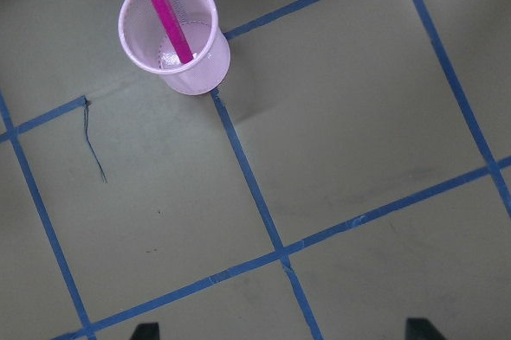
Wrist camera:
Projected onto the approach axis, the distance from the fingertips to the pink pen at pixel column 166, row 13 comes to 21.4 cm.
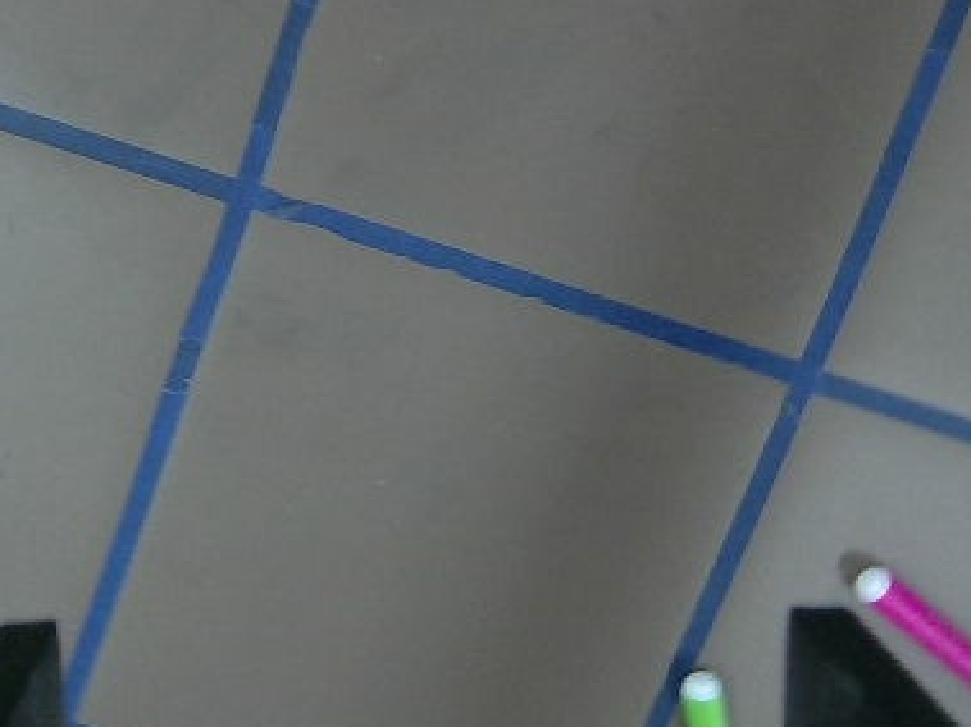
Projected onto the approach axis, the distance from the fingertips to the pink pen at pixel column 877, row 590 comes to 31.0 cm.
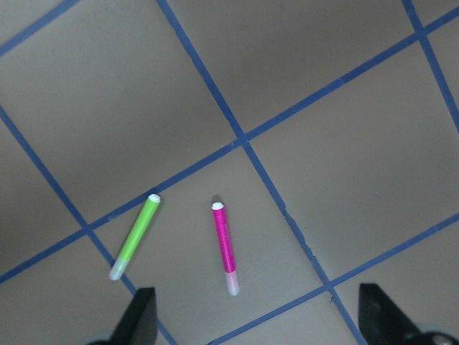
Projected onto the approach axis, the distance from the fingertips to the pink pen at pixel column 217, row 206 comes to 26.4 cm.
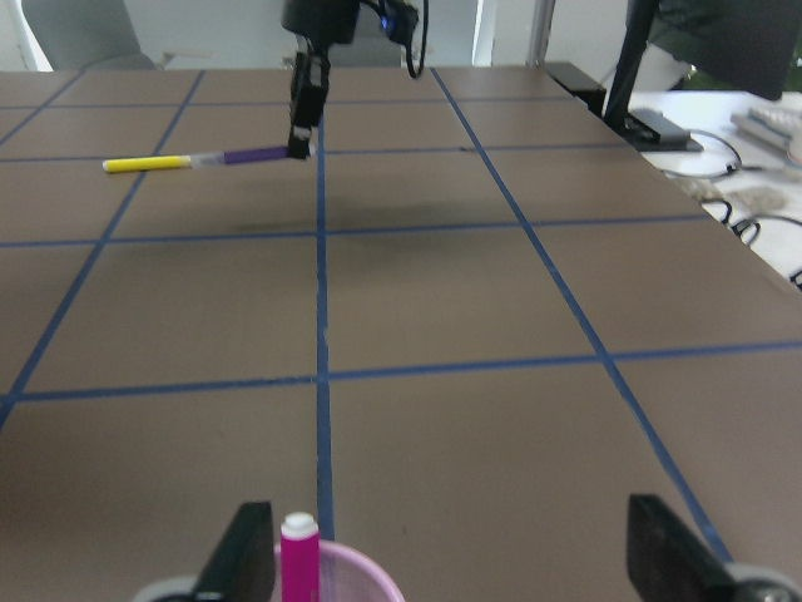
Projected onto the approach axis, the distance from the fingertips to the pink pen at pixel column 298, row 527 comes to 4.7 cm.
